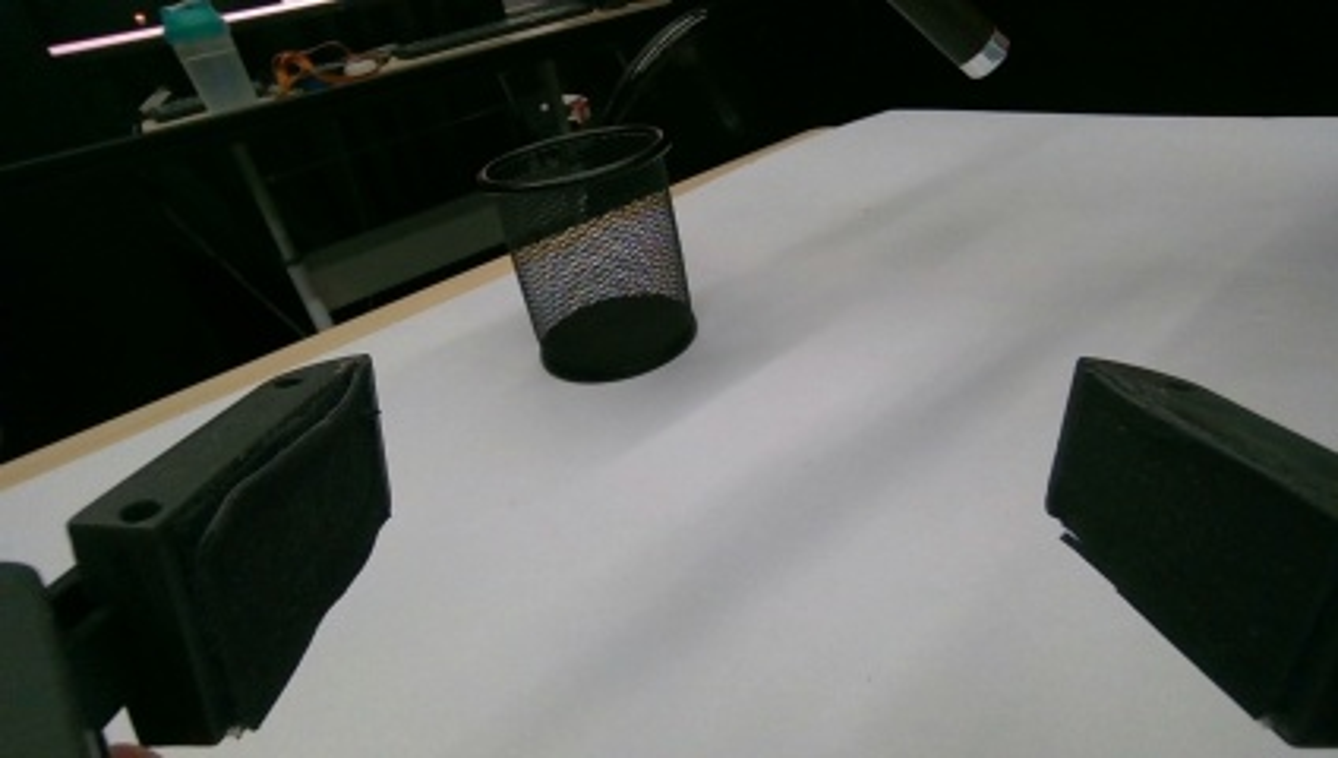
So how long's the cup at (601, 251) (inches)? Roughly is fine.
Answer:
5
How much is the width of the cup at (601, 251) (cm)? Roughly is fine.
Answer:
8
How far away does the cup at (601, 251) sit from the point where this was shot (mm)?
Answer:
302
